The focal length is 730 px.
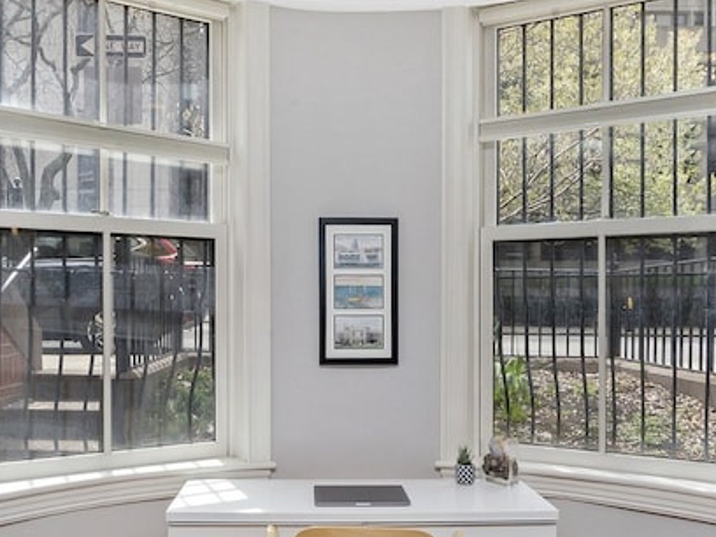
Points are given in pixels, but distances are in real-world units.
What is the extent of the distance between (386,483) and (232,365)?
2.41 feet

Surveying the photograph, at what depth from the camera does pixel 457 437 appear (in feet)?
9.08

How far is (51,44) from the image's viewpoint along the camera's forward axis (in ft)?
8.37

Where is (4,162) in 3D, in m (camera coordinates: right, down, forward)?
(-1.19, -0.35, 2.44)

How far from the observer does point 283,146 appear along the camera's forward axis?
110 inches

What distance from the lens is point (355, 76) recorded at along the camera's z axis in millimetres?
2844

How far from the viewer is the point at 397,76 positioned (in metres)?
2.85

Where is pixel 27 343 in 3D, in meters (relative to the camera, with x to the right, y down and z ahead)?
(-1.14, 0.26, 2.48)

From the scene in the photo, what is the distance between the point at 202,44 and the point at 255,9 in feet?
0.81

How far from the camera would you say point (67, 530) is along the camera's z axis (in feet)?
7.96

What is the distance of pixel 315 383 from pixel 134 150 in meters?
1.09

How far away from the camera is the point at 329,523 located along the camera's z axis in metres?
2.19

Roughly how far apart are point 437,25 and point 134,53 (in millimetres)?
1146

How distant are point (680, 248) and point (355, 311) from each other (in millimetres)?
1175

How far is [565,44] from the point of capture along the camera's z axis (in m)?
2.79

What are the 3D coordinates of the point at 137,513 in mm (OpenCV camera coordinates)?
(-788, 876, 2566)

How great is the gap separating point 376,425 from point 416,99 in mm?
1263

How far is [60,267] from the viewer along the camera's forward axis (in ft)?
8.34
